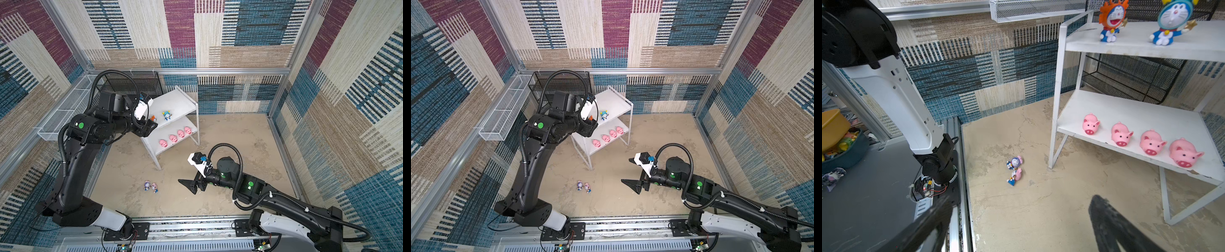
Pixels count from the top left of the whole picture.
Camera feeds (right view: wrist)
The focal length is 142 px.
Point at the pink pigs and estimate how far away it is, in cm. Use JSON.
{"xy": [1151, 143], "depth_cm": 25.7}
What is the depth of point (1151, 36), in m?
0.189
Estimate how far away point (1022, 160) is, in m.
0.480
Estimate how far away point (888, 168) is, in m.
0.498
